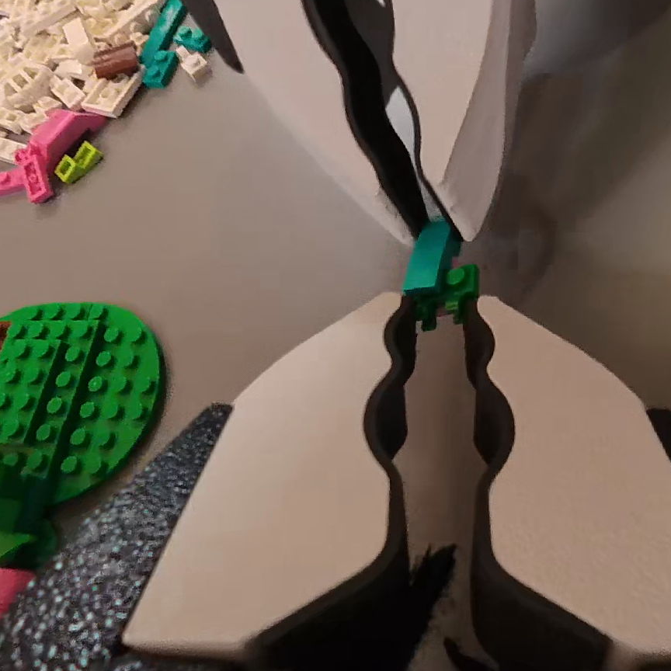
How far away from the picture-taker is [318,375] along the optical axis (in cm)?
10.3

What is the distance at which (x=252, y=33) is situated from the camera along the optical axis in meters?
0.142

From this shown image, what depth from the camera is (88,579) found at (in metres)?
0.074

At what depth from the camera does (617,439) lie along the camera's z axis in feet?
0.274

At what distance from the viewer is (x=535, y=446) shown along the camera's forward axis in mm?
84

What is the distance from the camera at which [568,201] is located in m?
0.174

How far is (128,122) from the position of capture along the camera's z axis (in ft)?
0.837
